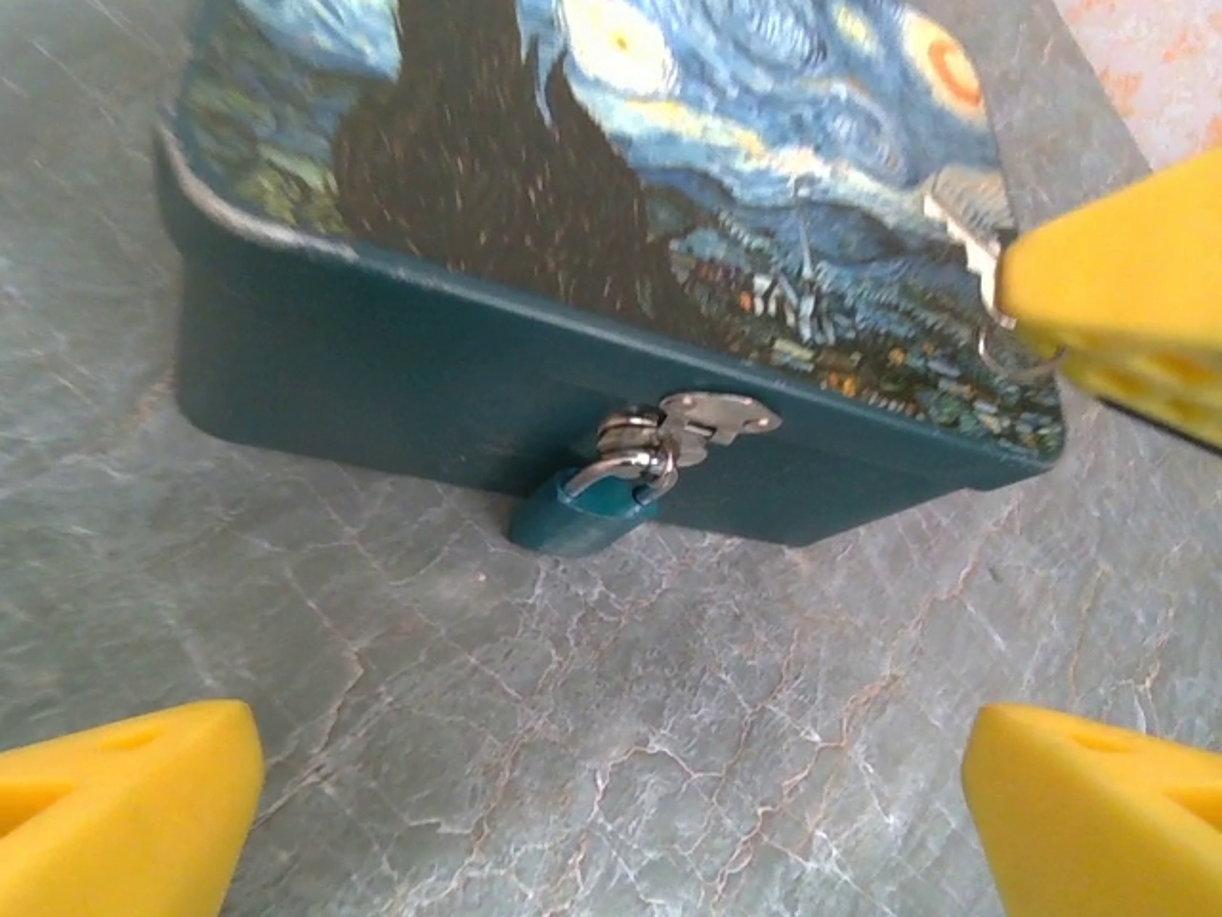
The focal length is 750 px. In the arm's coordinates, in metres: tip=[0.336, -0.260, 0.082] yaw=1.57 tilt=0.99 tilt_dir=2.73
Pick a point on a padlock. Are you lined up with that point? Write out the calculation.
Padlock: pixel (581, 509)
Spot straight below the gripper: (439, 762)
Error right in the picture: about 0.017 m
Error up in the picture: about 0.048 m
Picture right, in the arm's axes = (cos(yaw), sin(yaw)) = (cos(1.57), sin(1.57)) = (0.001, 1.000)
Picture up, in the arm's axes = (-sin(yaw), cos(yaw)) = (-1.000, 0.001)
Move = error right * picture right + error up * picture up = 0.017 * (0.001, 1.000) + 0.048 * (-1.000, 0.001) = (-0.048, 0.017) m
Goal = tip + move = (0.336, -0.260) + (-0.048, 0.017) = (0.288, -0.243) m
Length of the move = sqrt((-0.048)^2 + 0.017^2) = 0.051 m
Lined up (within 0.02 m)? 0.051 >= 0.02, so no
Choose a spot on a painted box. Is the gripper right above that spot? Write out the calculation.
Painted box: pixel (440, 352)
Spot straight below the gripper: (439, 762)
Error right in the picture: about -0.024 m
Error up in the picture: about 0.054 m
Picture right, in the arm's axes = (cos(yaw), sin(yaw)) = (cos(1.57), sin(1.57)) = (0.001, 1.000)
Picture up, in the arm's axes = (-sin(yaw), cos(yaw)) = (-1.000, 0.001)
Move = error right * picture right + error up * picture up = -0.024 * (0.001, 1.000) + 0.054 * (-1.000, 0.001) = (-0.054, -0.024) m
Goal = tip + move = (0.336, -0.260) + (-0.054, -0.024) = (0.282, -0.284) m
Length of the move = sqrt((-0.054)^2 + (-0.024)^2) = 0.059 m
Lined up (within 0.02 m)? 0.059 >= 0.02, so no
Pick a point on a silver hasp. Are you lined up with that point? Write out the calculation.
Silver hasp: pixel (711, 415)
Spot straight below the gripper: (439, 762)
Error right in the picture: about 0.022 m
Error up in the picture: about 0.052 m
Picture right, in the arm's axes = (cos(yaw), sin(yaw)) = (cos(1.57), sin(1.57)) = (0.001, 1.000)
Picture up, in the arm's axes = (-sin(yaw), cos(yaw)) = (-1.000, 0.001)
Move = error right * picture right + error up * picture up = 0.022 * (0.001, 1.000) + 0.052 * (-1.000, 0.001) = (-0.052, 0.022) m
Goal = tip + move = (0.336, -0.260) + (-0.052, 0.022) = (0.284, -0.238) m
Length of the move = sqrt((-0.052)^2 + 0.022^2) = 0.056 m
Lined up (within 0.02 m)? 0.056 >= 0.02, so no
